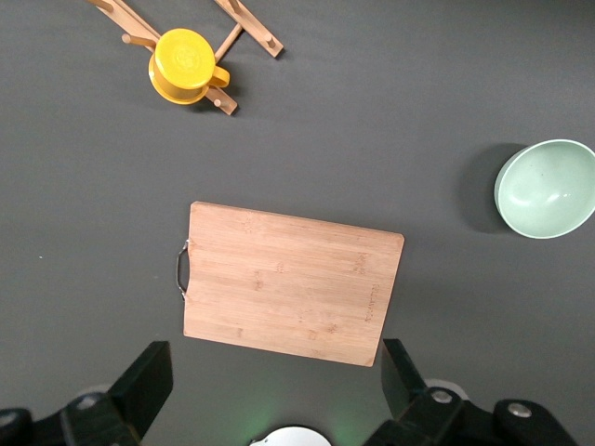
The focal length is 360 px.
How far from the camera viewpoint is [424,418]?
0.309ft

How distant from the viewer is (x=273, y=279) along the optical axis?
1.894ft

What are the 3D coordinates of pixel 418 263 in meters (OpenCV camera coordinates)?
(0.188, 0.058, 0.571)

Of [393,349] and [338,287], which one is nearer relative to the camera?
[393,349]

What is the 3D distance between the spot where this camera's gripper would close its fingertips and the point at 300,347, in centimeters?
47.1

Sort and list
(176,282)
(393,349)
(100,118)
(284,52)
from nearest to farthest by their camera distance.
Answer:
1. (393,349)
2. (284,52)
3. (100,118)
4. (176,282)

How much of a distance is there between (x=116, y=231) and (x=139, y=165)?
0.391 ft

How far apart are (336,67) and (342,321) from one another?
389 millimetres

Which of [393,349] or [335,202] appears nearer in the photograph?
[393,349]

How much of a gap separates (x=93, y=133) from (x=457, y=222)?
570 mm

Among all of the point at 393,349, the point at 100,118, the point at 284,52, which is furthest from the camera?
the point at 100,118

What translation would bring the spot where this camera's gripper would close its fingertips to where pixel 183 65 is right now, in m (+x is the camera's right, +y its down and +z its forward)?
(-0.123, -0.246, 0.244)

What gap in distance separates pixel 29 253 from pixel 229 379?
0.407 m

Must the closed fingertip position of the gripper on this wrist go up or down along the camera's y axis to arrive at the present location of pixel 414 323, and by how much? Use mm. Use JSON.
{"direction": "down", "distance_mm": 100}

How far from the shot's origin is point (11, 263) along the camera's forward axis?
0.612 meters

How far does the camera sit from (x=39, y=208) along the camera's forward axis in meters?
0.580

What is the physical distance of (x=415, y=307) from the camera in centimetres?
59.2

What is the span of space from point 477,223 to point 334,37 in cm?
34.3

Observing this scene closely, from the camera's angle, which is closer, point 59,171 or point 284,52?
point 284,52

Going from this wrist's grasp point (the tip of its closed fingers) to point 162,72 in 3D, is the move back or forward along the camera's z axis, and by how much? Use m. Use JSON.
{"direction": "forward", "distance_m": 0.238}

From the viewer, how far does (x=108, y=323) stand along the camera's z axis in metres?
0.635

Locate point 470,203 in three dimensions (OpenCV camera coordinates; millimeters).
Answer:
(257, -36, 539)

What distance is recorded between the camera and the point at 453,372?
2.043ft

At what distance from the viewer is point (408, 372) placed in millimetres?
119

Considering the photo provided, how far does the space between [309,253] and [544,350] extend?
17.05 inches

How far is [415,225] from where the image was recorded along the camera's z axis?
55.4cm

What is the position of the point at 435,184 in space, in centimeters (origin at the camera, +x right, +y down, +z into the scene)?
(20.1, -6.3, 53.5)
